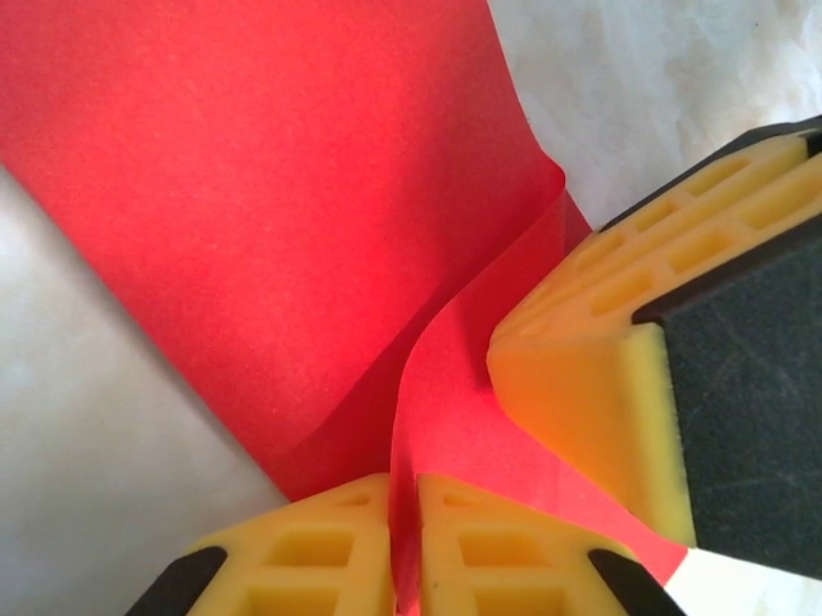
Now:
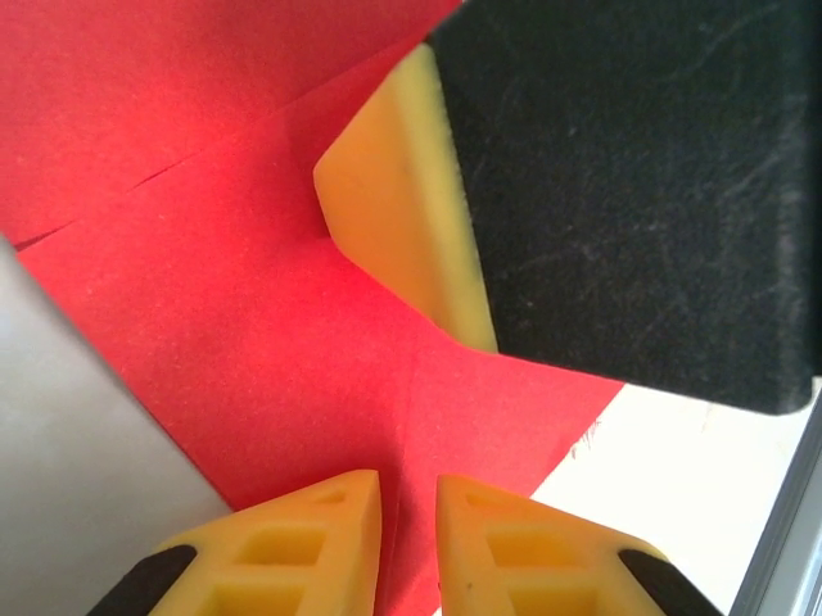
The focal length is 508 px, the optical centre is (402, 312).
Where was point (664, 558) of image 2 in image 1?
on the gripper
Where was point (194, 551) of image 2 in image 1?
on the gripper
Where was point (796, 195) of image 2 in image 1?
out of view
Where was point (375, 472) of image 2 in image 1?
moved
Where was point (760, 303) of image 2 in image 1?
out of view
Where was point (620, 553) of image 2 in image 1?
on the gripper
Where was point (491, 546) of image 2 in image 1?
on the gripper
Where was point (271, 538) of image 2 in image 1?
on the gripper
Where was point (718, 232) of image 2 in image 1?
out of view
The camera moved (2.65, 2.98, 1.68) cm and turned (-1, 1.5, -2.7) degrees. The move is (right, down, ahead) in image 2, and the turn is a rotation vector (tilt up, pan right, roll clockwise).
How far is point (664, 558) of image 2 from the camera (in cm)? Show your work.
Same point in image 1: it moves with the camera, so can't triangulate
Depth: about 6.2 cm
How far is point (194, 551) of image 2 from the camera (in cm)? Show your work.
Same point in image 1: it moves with the camera, so can't triangulate
Depth: about 6.2 cm
